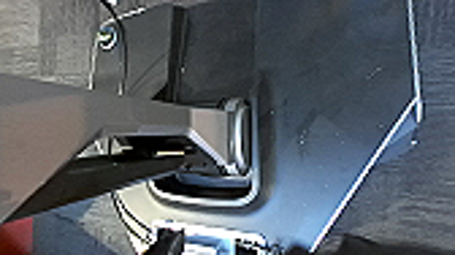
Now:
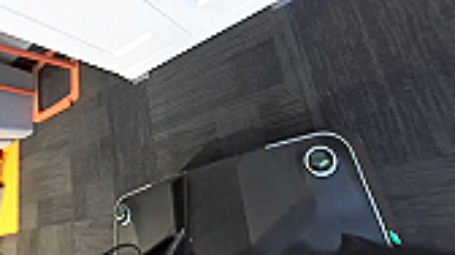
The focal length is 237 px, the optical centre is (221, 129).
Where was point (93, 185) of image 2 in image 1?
[66, 39]
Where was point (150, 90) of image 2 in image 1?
out of view
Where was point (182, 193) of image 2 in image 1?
[182, 24]
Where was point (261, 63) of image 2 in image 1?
out of view
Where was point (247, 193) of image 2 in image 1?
[265, 17]
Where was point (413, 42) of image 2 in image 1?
out of view
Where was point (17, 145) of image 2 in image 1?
out of view
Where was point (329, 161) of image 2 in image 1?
out of view
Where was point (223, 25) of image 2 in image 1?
out of view
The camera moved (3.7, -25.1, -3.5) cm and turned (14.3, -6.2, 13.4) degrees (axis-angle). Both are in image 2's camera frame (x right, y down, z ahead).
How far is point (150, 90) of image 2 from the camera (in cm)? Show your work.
Match in image 1: out of view, so can't triangulate
Estimated depth ≈ 106.7 cm
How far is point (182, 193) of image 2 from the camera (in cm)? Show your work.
Match in image 1: (182, 24)
Lens distortion: small
Corrected for the turn = (182, 24) rotated by (-14.3, 6.2, -13.4) degrees = (195, 97)
Shift in y = 97 − 193 = -96 px
Pixels from centre = 97 − 129 = -32 px
Depth = (focal length × move down − pixels from centre × move ahead) / shift = (237 × (-25.1) − (-32) × (-3.5)) / (-96) = (-5948.7 − 112) / (-96) = -6060.7 / (-96) = 63.1 cm
